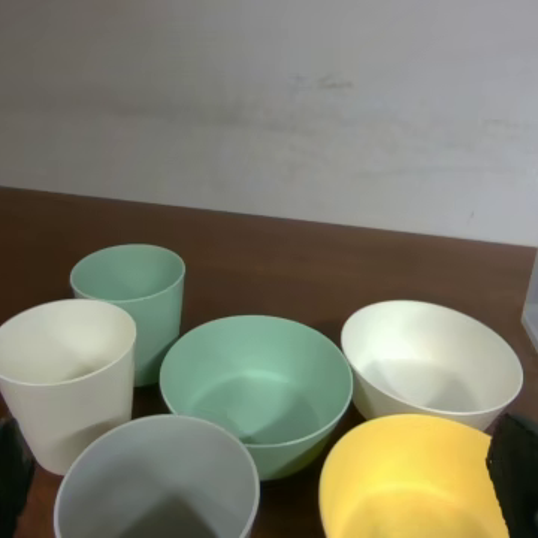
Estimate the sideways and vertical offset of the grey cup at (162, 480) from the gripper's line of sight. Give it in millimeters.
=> left: 48 millimeters, then down: 116 millimeters
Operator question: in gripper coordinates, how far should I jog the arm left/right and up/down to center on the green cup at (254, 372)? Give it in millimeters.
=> left: 7 millimeters, then down: 158 millimeters
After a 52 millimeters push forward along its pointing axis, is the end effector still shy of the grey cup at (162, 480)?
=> yes
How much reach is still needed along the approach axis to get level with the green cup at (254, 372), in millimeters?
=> 224 millimeters
